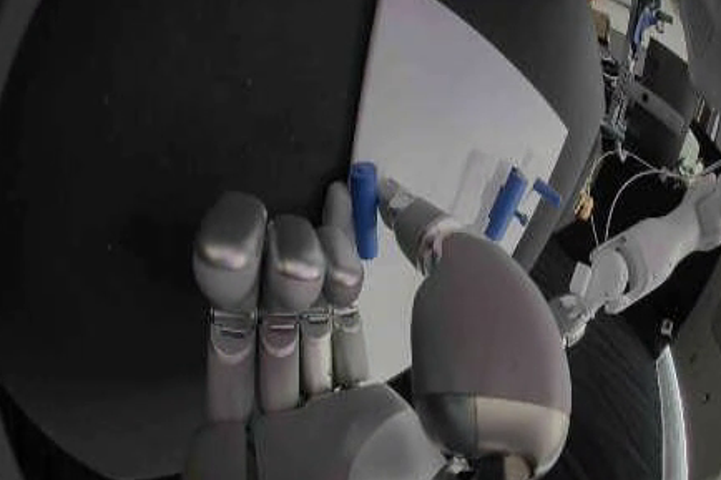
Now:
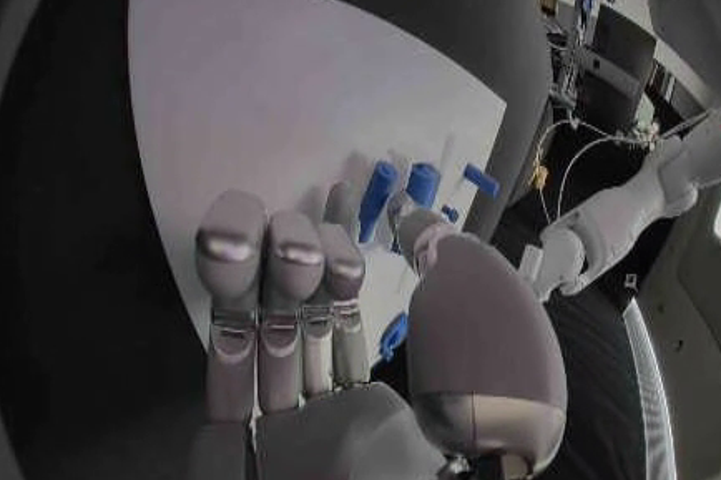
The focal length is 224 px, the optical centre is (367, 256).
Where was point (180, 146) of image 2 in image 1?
[380, 100]
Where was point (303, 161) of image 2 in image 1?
[445, 143]
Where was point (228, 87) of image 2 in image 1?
[418, 71]
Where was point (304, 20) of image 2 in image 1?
[464, 41]
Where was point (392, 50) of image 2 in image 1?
[504, 75]
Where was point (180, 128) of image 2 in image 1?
[383, 86]
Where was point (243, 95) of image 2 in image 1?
[425, 80]
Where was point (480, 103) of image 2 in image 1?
[550, 125]
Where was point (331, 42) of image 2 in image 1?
[475, 61]
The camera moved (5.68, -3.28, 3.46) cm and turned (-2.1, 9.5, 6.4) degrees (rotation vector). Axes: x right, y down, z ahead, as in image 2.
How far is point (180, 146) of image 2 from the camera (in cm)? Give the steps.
In image 1: (380, 100)
Lens distortion: too large to triangulate
Depth by eye: about 6.7 cm
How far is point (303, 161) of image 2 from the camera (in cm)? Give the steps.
In image 1: (445, 143)
Lens distortion: too large to triangulate
Depth by eye: about 11.2 cm
